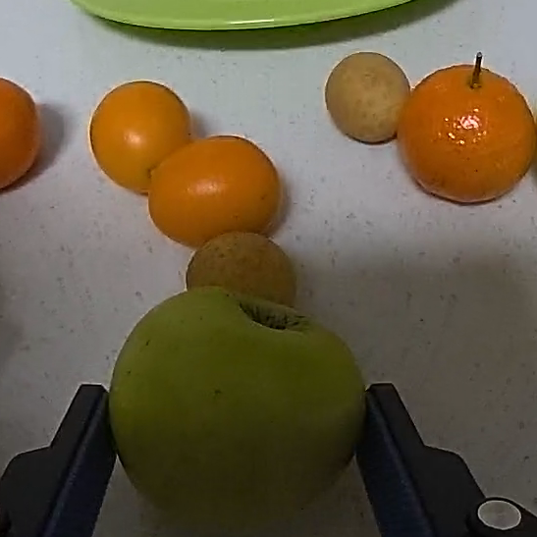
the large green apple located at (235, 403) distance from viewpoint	9.7 centimetres
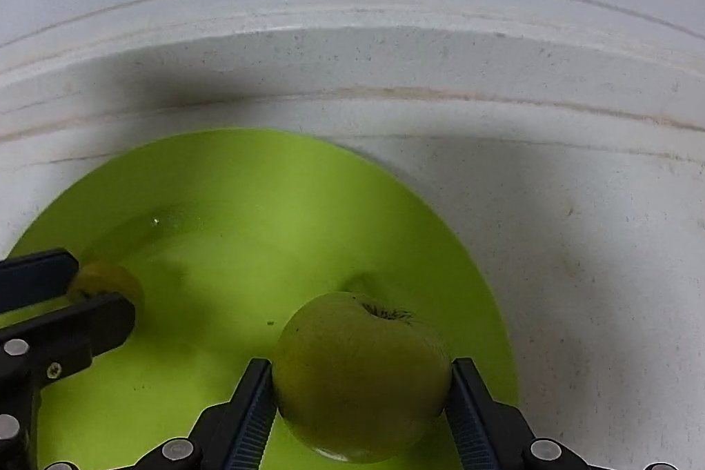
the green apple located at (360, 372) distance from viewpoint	9.8 centimetres
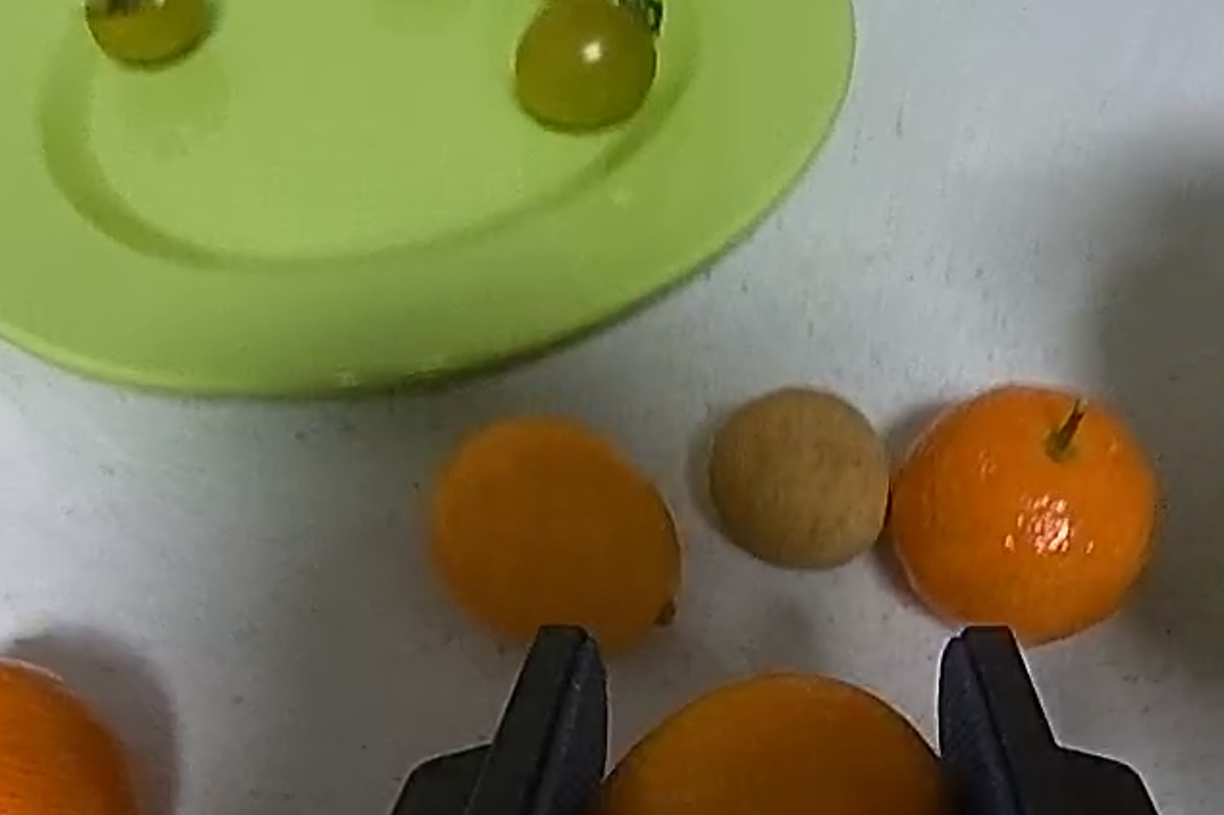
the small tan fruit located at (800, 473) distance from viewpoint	17.7 centimetres
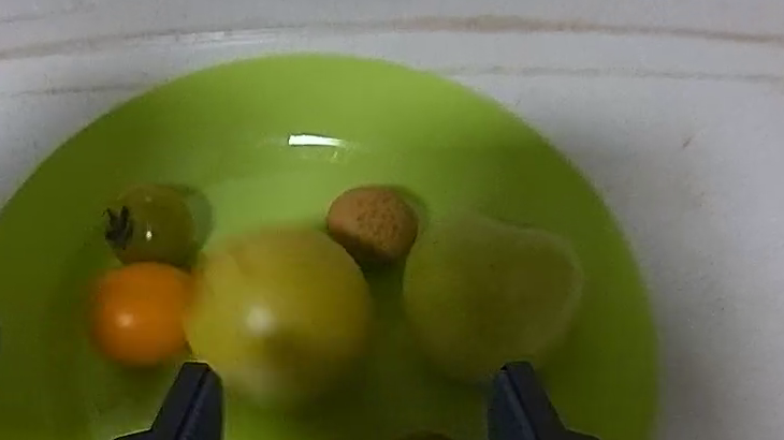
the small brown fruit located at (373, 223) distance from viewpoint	19.9 centimetres
